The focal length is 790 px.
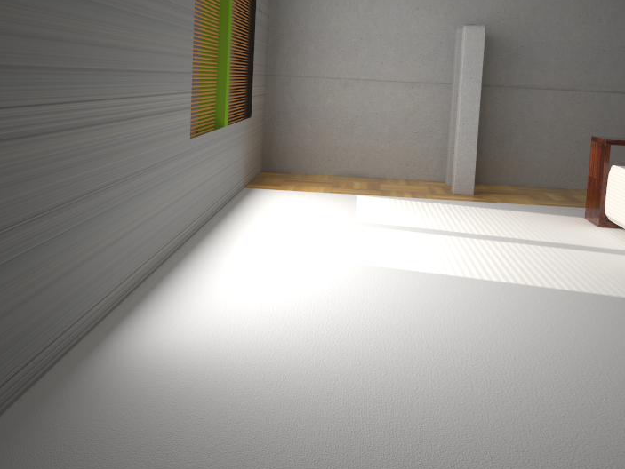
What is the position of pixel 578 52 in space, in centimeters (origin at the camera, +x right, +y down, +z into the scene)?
(291, -198, 842)

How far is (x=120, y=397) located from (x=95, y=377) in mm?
200

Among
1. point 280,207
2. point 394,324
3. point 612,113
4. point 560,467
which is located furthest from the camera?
point 612,113

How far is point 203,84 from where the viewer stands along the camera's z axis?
20.2 feet

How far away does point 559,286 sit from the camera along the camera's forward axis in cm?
446

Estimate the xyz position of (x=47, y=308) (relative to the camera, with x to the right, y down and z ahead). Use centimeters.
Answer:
(-94, 26, 284)

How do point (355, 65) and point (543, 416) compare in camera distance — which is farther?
point (355, 65)

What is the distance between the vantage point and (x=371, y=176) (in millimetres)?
8826

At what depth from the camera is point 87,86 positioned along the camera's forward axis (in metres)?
3.03

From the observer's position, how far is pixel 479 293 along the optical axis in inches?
166

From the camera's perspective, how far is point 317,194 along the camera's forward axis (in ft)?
24.3

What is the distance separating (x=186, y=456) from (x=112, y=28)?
1831 mm

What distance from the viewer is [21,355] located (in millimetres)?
2651

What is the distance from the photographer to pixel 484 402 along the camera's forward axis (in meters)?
2.82

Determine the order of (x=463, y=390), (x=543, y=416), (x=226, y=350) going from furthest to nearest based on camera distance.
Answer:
(x=226, y=350) > (x=463, y=390) > (x=543, y=416)

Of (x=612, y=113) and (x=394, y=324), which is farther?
(x=612, y=113)

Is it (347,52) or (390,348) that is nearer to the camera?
(390,348)

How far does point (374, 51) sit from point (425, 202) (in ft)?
7.32

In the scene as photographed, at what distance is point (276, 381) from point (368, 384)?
336 millimetres

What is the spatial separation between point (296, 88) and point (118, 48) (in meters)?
5.41

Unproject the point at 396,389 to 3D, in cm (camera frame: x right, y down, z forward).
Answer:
(30, 55, 290)

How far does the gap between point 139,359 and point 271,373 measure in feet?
1.69

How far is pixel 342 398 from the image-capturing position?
110 inches
